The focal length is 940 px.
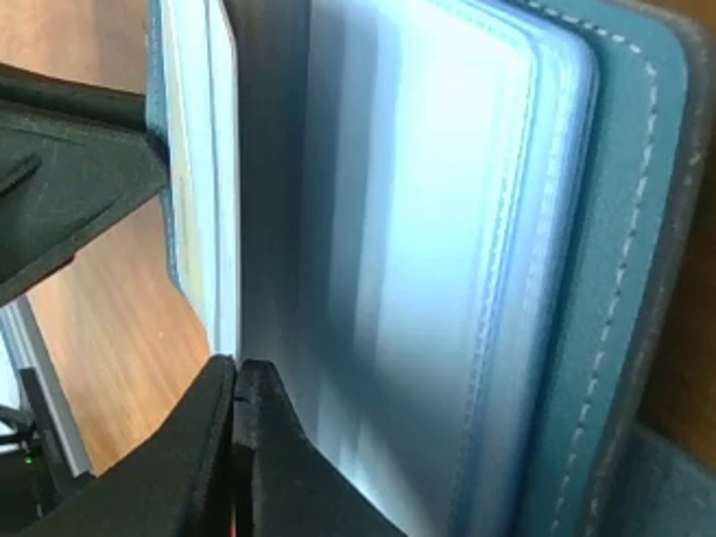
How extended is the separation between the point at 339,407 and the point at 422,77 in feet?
0.191

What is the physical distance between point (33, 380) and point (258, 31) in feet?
1.551

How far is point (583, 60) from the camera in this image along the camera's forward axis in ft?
0.281

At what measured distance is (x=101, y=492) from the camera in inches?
3.52

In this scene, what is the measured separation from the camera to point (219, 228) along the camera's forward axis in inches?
6.51

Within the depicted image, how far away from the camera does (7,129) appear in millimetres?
227

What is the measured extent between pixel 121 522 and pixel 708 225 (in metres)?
0.060

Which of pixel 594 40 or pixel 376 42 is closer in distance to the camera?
pixel 594 40

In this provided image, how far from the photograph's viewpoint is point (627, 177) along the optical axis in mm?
85

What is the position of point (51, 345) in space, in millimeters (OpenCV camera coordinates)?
(-175, 44, 524)

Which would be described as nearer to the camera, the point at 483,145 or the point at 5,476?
the point at 483,145

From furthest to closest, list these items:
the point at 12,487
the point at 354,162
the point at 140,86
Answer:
the point at 12,487
the point at 140,86
the point at 354,162

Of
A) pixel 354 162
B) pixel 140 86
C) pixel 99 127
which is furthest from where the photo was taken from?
pixel 140 86

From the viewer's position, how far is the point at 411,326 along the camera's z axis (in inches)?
4.86

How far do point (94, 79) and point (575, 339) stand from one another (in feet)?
0.875

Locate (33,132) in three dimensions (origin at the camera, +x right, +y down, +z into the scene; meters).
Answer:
(-0.080, -0.033, 0.224)

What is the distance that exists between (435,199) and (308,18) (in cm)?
4.4

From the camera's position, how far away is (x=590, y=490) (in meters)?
0.098

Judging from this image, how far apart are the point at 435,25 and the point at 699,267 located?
0.040 metres

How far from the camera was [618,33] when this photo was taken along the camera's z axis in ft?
0.274

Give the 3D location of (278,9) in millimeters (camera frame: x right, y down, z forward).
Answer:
(-12, -39, 142)

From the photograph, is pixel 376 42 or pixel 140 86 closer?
pixel 376 42

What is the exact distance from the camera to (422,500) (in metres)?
0.126
